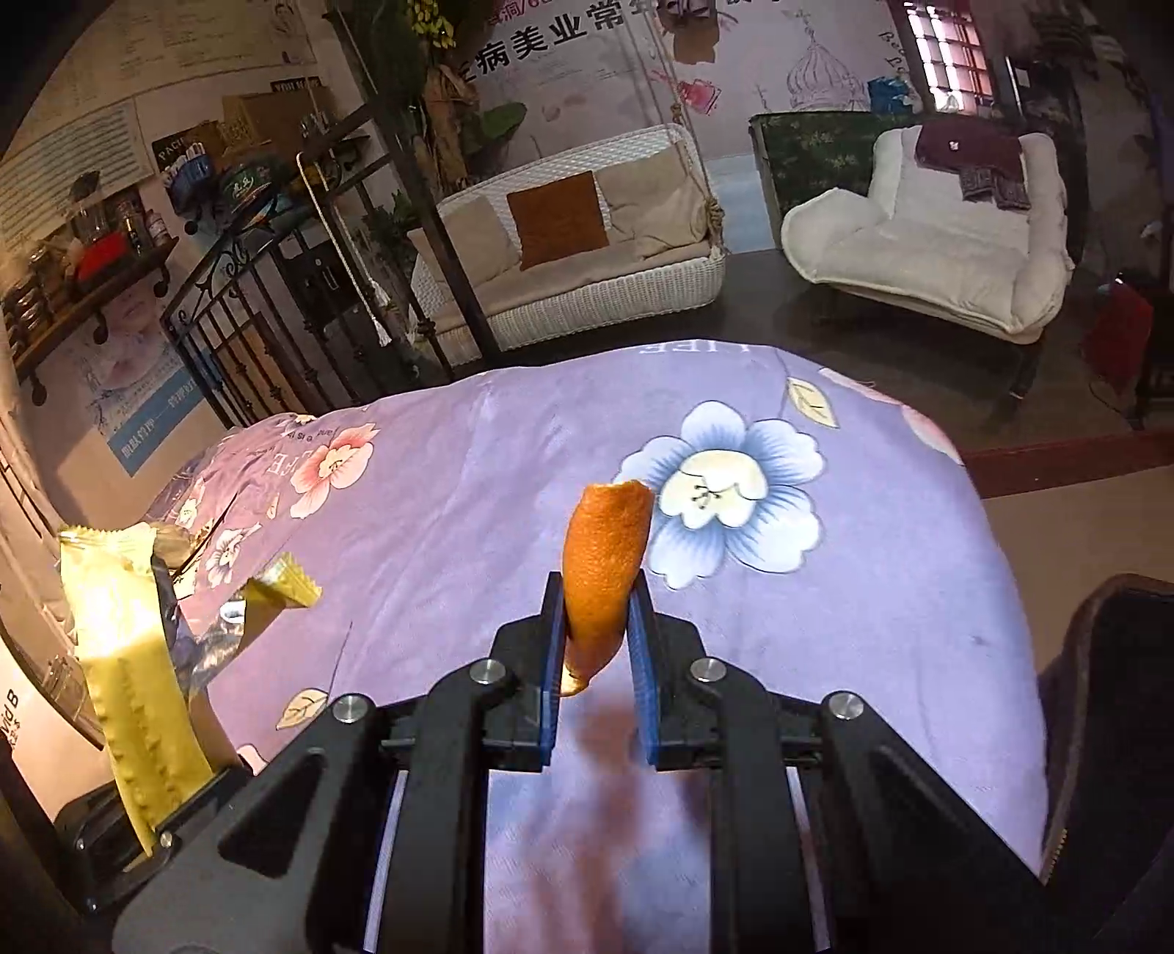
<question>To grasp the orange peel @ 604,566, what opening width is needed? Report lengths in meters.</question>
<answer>0.016 m</answer>
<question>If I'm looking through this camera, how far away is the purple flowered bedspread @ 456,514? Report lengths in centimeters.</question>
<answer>34.1 cm</answer>
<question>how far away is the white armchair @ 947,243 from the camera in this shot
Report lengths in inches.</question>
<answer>31.3 in</answer>
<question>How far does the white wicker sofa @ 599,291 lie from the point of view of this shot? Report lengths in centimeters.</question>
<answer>120.5 cm</answer>
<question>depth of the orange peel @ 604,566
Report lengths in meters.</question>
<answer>0.098 m</answer>
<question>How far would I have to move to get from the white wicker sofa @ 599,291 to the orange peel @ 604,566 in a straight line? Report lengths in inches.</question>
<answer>48.4 in</answer>
